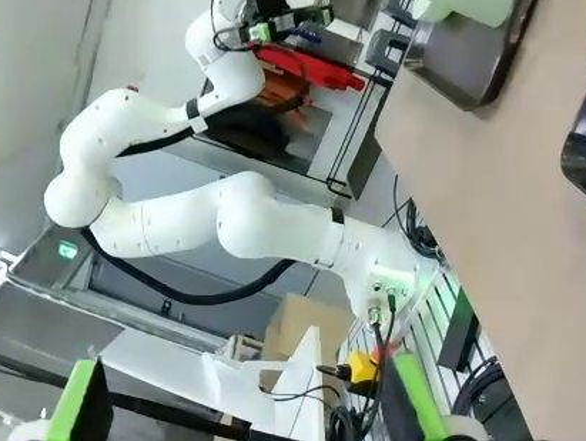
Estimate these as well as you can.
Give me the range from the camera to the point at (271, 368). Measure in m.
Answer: 1.293m.
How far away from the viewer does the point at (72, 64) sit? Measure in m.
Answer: 4.007m.
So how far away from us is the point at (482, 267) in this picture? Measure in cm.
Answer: 50.5cm.
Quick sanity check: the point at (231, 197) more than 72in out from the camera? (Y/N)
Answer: N.
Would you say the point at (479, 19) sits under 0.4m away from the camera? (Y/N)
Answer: N.
